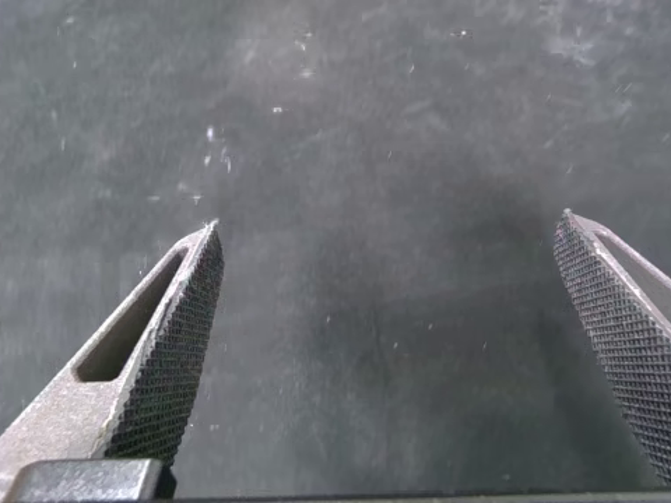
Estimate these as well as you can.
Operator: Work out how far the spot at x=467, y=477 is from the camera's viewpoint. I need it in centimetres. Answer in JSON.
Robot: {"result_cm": 17.4}
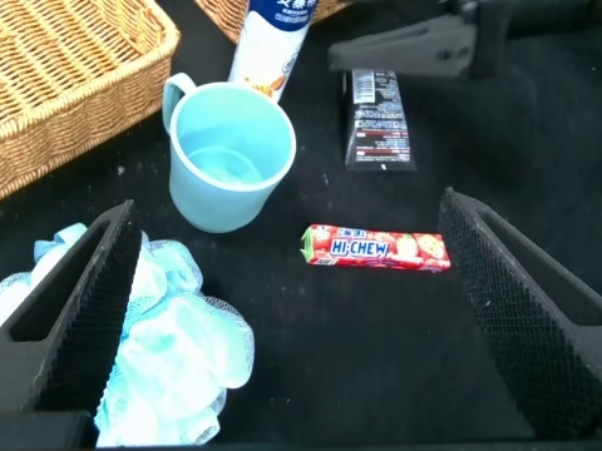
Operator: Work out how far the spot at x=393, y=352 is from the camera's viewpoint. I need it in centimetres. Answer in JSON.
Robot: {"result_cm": 32.6}
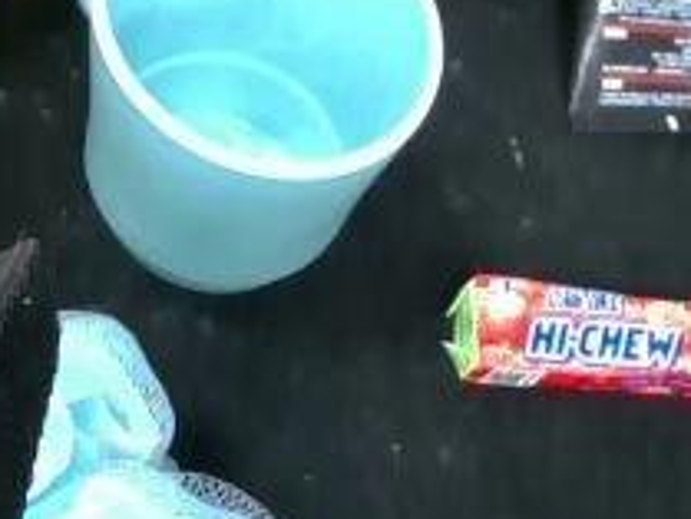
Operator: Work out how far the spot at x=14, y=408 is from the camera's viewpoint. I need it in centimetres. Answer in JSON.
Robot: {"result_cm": 10.7}
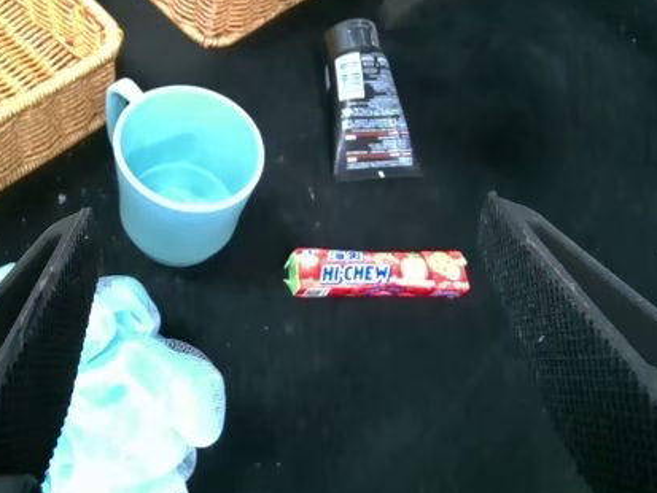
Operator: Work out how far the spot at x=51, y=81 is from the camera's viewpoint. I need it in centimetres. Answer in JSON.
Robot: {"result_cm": 28.0}
